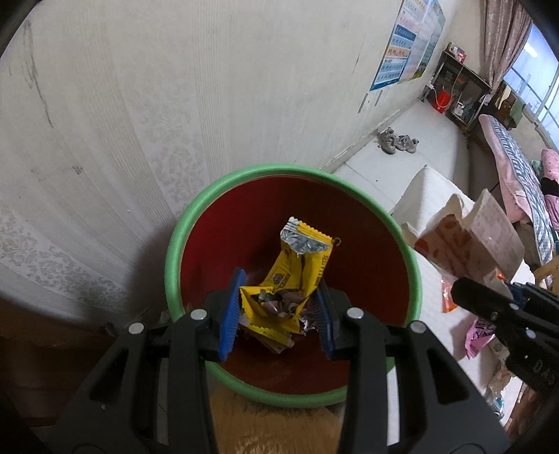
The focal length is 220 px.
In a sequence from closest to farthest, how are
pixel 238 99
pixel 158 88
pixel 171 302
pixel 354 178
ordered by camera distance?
pixel 171 302
pixel 158 88
pixel 238 99
pixel 354 178

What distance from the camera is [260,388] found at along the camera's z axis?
0.423 ft

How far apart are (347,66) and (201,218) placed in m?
0.477

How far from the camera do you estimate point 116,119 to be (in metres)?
0.156

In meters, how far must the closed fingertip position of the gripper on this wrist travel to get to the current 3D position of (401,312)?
0.141

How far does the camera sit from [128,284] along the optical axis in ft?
1.113

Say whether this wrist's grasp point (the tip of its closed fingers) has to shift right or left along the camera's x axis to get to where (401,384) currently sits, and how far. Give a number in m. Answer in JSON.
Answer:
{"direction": "right", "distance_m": 0.044}

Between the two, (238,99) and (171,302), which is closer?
(171,302)

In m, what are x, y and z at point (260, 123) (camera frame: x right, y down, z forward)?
(-0.031, -0.167, 0.347)

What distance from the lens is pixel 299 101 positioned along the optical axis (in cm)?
38.0

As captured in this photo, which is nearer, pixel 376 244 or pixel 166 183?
pixel 376 244

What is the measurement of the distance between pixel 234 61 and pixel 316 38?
0.171 m

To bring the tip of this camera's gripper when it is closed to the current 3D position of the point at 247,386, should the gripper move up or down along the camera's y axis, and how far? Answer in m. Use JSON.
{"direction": "down", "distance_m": 0.093}

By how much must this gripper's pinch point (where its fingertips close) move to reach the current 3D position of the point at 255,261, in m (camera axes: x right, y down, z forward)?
(-0.039, 0.036, 0.227)

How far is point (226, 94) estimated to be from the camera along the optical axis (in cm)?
24.8

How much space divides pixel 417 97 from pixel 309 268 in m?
2.339

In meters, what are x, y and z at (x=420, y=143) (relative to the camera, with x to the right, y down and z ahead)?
(0.993, -0.531, 1.195)

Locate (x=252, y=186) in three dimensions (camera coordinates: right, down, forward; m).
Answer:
(-0.028, -0.036, 0.231)

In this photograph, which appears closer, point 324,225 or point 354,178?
point 324,225

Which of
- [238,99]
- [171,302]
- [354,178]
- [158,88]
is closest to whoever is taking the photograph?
[171,302]

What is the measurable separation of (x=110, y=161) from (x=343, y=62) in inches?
19.08

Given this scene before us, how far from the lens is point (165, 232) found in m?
0.345

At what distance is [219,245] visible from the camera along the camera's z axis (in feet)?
0.826

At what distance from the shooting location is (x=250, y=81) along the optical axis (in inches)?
10.16

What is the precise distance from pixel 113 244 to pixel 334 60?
53.1 centimetres

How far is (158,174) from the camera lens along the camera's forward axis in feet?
0.833

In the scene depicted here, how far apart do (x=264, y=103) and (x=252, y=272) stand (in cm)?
28.8
